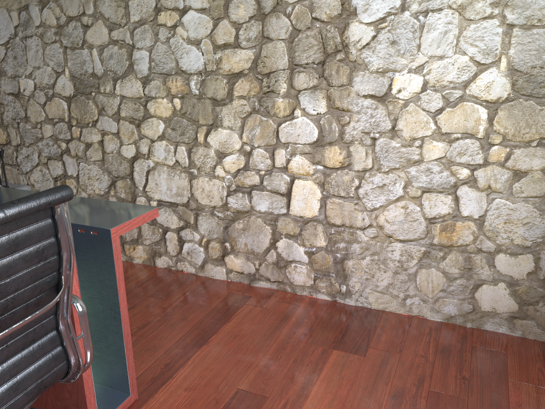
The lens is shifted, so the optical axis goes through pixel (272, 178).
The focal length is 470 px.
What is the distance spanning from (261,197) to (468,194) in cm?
107

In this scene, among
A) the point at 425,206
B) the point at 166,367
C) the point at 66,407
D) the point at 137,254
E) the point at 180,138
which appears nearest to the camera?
the point at 66,407

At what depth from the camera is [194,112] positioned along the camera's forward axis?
2.68 metres

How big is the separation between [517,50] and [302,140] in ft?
3.43

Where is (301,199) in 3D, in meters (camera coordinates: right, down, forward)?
(0.16, 0.12, 2.52)

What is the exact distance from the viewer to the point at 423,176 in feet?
7.30

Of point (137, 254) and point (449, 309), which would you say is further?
point (137, 254)

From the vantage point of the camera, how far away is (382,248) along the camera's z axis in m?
2.40

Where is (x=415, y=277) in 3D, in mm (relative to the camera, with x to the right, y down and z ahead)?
(716, 499, 2362)

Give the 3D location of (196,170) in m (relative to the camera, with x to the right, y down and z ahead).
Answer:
(-0.45, -0.04, 2.76)

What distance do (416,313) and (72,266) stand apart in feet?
5.91

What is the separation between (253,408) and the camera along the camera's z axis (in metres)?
1.81

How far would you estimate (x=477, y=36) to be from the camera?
199 cm

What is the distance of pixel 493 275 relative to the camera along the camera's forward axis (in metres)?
2.19

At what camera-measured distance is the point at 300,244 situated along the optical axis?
8.47 ft

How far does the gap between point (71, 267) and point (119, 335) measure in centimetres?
70

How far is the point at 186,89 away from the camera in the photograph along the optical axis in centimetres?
267

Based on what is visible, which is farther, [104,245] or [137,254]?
[137,254]

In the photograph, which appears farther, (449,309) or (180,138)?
(180,138)

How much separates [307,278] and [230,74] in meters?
1.19

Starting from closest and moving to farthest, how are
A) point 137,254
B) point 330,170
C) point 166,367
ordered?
1. point 166,367
2. point 330,170
3. point 137,254

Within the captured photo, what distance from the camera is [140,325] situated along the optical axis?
2.40 metres

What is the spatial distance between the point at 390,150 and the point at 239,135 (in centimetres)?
82
